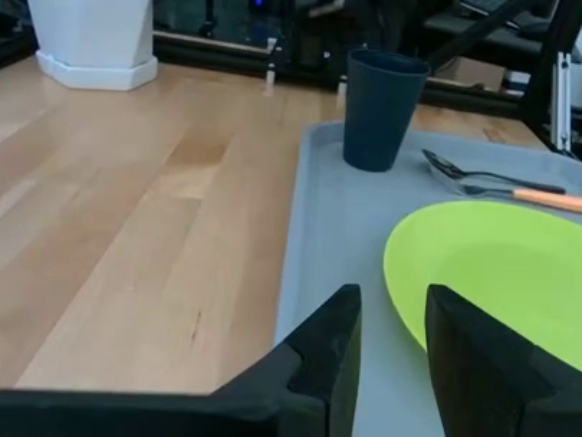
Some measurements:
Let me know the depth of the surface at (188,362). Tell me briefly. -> Along the camera's viewing axis, the surface at (188,362) is 10.4 inches out.
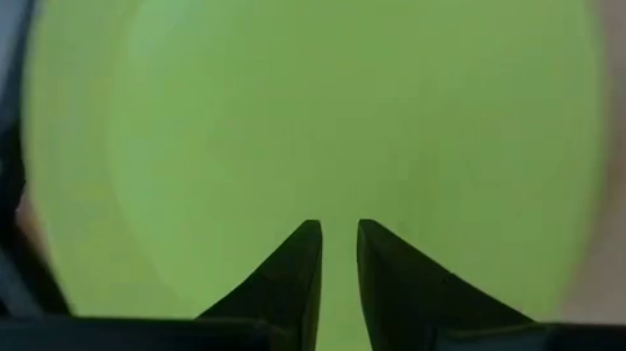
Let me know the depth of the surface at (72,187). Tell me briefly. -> Along the camera's viewing axis, the surface at (72,187) is 8.4 inches out.
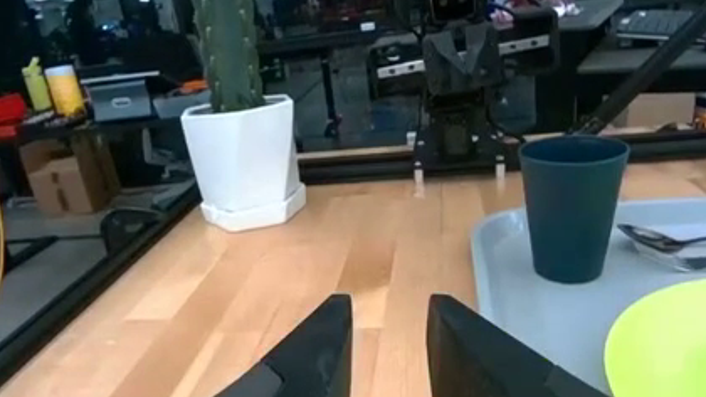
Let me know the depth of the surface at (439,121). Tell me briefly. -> Along the camera's viewing axis, the surface at (439,121) is 29.2 inches out.
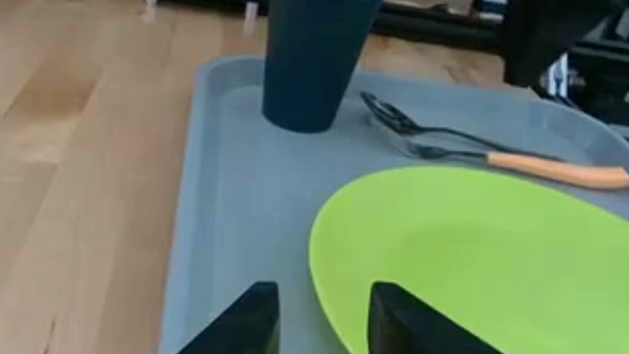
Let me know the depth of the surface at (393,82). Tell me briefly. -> Along the camera's viewing axis, the surface at (393,82) is 22.7 inches out.
